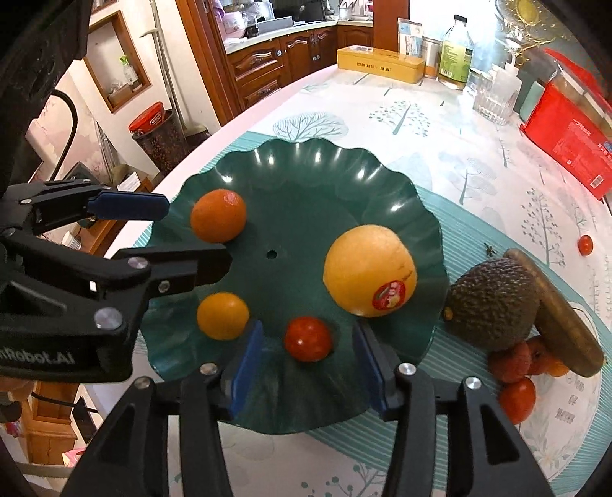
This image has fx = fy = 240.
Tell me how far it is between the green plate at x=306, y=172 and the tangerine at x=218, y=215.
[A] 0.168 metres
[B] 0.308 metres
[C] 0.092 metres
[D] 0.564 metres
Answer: C
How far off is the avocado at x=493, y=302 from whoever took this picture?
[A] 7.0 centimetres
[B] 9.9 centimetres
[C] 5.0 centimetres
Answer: B
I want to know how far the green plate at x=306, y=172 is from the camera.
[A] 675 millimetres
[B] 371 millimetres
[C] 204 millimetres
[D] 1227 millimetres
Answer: C
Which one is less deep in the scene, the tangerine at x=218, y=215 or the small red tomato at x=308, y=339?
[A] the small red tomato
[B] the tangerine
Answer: A
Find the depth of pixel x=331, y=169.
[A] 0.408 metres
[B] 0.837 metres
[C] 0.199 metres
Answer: C
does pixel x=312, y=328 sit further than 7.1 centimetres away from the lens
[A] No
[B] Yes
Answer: B
